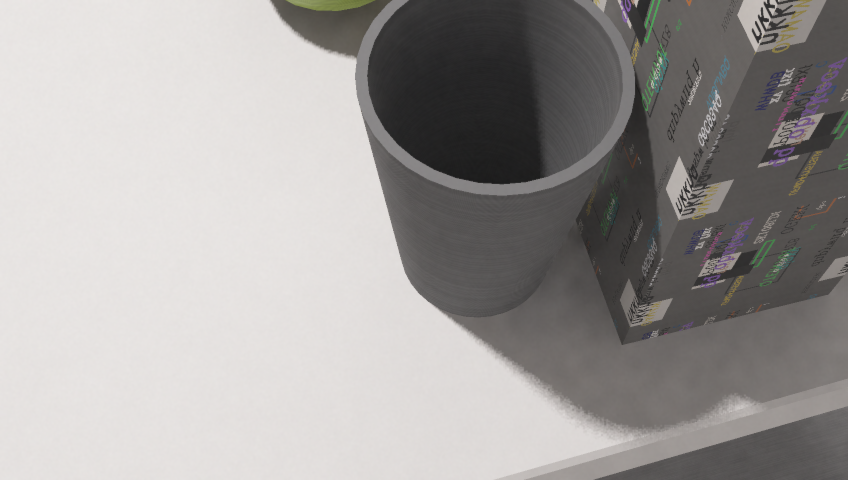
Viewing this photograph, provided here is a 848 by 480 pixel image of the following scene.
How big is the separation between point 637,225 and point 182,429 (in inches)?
5.71

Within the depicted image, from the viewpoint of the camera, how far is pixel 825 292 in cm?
34.0

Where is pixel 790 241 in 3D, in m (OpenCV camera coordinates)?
(0.099, 0.000, 0.294)

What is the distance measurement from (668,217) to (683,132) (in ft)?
0.095

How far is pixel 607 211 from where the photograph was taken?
0.318 metres

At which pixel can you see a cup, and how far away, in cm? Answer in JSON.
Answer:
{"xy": [489, 127], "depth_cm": 33.1}

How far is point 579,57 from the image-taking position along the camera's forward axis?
288 mm

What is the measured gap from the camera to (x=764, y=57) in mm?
207

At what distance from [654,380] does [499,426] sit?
5.0 cm

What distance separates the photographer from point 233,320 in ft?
1.106

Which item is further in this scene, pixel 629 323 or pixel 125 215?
pixel 125 215

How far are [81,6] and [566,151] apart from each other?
0.193 metres

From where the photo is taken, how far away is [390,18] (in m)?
0.275

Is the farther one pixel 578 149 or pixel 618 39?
pixel 578 149

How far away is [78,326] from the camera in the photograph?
33.6 centimetres

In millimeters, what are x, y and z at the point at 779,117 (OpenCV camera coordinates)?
(75, -26, 230)

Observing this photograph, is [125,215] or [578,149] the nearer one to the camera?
[578,149]

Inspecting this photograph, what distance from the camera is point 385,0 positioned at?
397 millimetres
